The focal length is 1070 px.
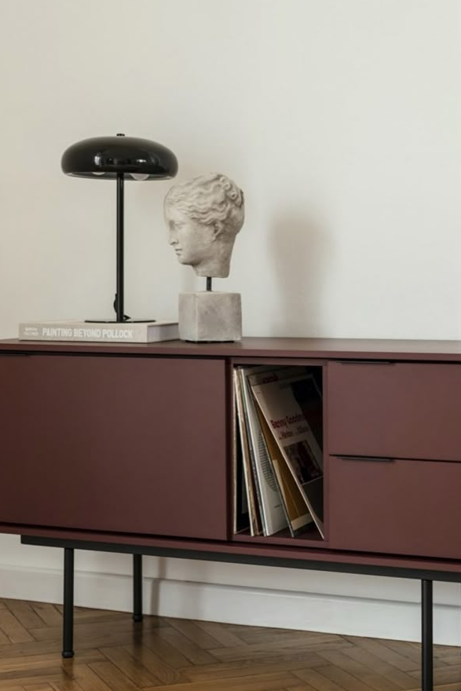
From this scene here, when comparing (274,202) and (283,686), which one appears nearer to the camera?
(283,686)

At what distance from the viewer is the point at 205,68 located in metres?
2.95

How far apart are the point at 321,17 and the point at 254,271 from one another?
695 mm

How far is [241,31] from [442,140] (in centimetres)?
64

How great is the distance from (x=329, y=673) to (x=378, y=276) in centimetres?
100

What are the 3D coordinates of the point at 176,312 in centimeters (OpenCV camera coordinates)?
(-15, -9, 302)

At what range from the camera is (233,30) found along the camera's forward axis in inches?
114

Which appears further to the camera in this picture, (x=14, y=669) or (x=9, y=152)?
(x=9, y=152)

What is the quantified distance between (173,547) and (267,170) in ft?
3.47

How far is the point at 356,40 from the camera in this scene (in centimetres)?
277

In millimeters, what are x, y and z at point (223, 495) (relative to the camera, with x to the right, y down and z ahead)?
(-16, 338, 2420)

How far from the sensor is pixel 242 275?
293 centimetres

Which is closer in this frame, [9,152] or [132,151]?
[132,151]

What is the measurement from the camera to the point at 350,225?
2.81 metres

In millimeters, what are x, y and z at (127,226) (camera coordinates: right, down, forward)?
(-296, -342, 3063)

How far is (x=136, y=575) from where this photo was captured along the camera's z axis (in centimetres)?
299

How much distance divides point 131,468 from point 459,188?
1077 mm

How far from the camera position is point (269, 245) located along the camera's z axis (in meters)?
2.91

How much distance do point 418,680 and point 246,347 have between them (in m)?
0.87

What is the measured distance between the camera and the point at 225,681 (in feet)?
8.16

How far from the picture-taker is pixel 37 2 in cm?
313
